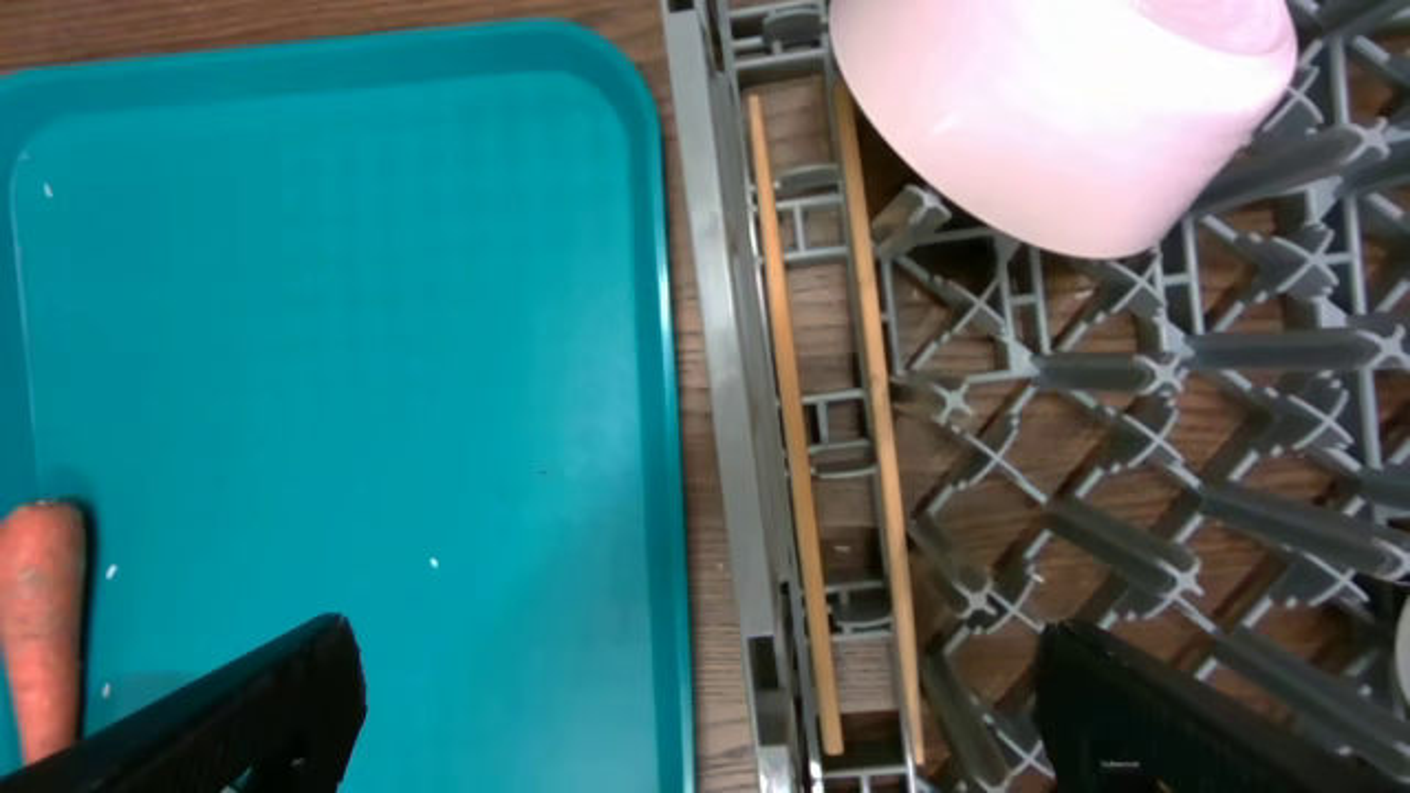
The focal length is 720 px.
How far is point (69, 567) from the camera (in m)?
0.297
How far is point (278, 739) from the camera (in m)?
0.077
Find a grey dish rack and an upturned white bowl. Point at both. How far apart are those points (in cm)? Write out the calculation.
Grey dish rack: at (1129, 549), depth ≈ 19.7 cm
Upturned white bowl: at (1058, 111), depth ≈ 15.7 cm
Offset across the image ≈ 11.3 cm
Depth offset = 19.7 - 15.7 = 4.0 cm
Distance = √(offset across the image² + depth offset²) = √(11.3² + 4.0²) = 12.0 cm
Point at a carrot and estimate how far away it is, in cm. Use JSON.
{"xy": [40, 628], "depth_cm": 29.3}
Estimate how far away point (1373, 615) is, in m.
0.242
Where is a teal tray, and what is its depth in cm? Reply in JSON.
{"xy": [331, 331], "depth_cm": 29.7}
